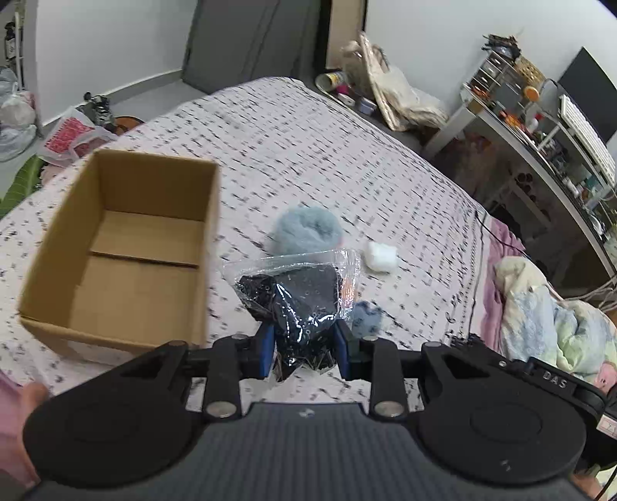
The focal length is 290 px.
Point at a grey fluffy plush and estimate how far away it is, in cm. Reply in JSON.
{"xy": [303, 230], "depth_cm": 32.0}
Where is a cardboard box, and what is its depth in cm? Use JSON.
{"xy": [118, 273], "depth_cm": 27.0}
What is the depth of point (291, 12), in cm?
94.9
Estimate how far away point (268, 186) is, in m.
0.422
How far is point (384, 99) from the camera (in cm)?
78.9
